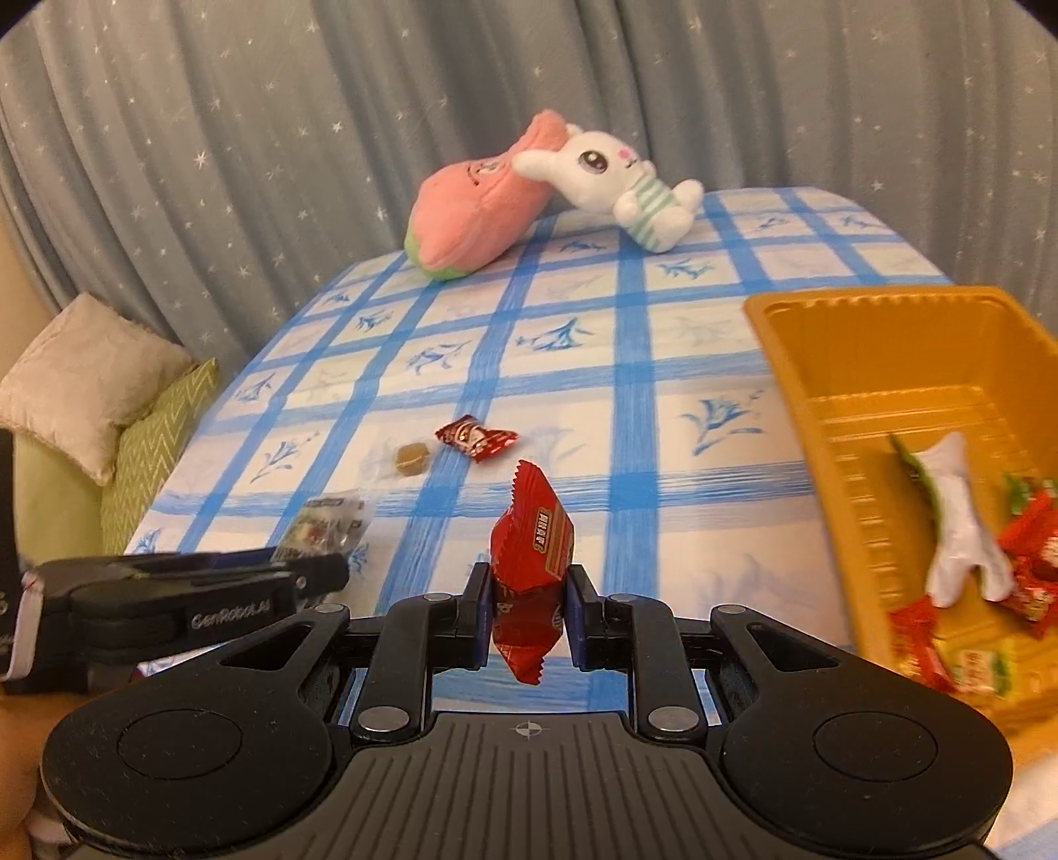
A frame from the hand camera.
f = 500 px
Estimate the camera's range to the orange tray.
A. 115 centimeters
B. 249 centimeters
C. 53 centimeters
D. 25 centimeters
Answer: D
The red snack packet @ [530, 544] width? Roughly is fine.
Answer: 2 centimeters
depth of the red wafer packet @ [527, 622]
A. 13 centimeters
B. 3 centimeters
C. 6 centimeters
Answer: A
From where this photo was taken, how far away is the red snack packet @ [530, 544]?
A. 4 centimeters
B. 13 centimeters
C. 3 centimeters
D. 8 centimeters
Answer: B
